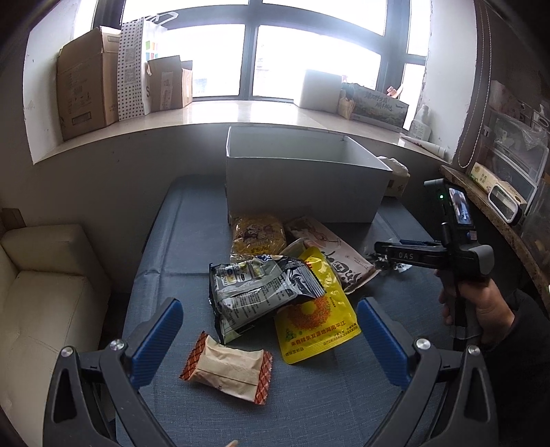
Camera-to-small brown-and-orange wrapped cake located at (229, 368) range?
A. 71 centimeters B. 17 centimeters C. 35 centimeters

B

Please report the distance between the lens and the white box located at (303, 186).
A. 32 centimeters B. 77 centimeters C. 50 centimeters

A

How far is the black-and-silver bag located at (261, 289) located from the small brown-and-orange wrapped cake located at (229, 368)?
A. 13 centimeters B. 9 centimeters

B

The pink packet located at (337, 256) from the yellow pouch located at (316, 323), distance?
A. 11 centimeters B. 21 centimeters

A

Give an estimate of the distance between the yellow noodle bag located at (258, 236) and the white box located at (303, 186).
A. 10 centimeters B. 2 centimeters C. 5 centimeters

A

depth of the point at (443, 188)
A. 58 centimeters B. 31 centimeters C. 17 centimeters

C

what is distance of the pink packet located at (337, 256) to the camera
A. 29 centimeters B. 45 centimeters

A

